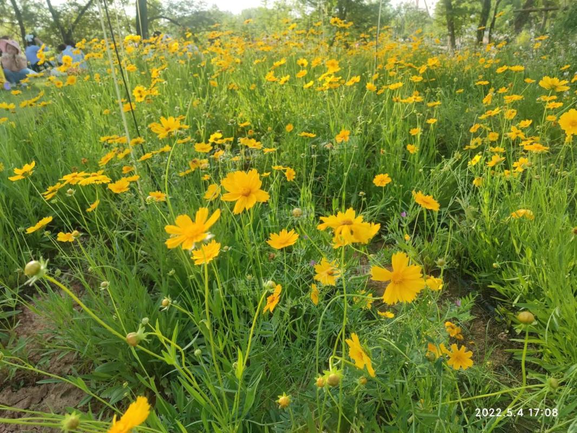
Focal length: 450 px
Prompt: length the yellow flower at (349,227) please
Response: About 0.060 m.

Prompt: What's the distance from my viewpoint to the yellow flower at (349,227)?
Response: About 0.461 m.

